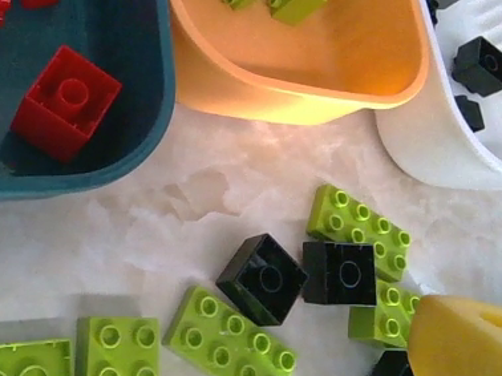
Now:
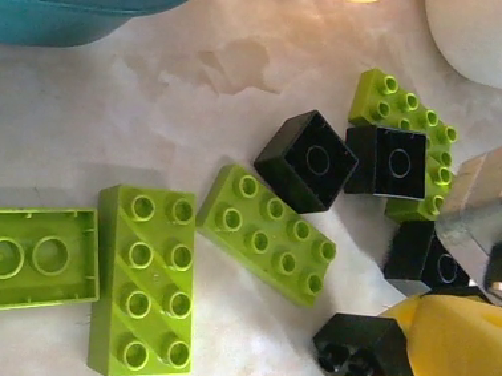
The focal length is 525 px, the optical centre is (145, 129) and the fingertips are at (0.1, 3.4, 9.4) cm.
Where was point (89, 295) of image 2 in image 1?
out of view
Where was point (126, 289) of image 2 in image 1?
out of view
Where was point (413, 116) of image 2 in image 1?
[367, 225]
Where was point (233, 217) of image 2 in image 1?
[195, 335]
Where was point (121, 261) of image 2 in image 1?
out of view
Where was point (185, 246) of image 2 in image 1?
[149, 368]
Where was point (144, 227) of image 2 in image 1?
[112, 353]
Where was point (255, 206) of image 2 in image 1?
[216, 324]
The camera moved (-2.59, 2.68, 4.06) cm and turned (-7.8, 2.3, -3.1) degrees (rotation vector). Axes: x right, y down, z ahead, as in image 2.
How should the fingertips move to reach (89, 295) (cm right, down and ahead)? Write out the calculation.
In image 1: out of view, so can't triangulate
Depth by eye ≈ 17.9 cm
Right of the camera = (x - centre x) × depth / focal length = (89 - 145) × 17.9 / 525 = -1.9 cm
Down from the camera = (y - centre y) × depth / focal length = (295 - 129) × 17.9 / 525 = 5.7 cm
From the fingertips = (right, down, depth) - fingertips = (-1.9, 5.7, 17.9) - (0.1, 3.4, 9.4) = (-2.0, 2.3, 8.5) cm
Between the fingers? no
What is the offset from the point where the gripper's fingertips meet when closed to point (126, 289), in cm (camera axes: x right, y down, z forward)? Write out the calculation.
In image 1: out of view, so can't triangulate
Depth by eye ≈ 17.6 cm
Right of the camera = (x - centre x) × depth / focal length = (126 - 145) × 17.6 / 525 = -0.6 cm
Down from the camera = (y - centre y) × depth / focal length = (289 - 129) × 17.6 / 525 = 5.4 cm
From the fingertips = (right, down, depth) - fingertips = (-0.6, 5.4, 17.6) - (0.1, 3.4, 9.4) = (-0.7, 2.0, 8.2) cm
Between the fingers? no
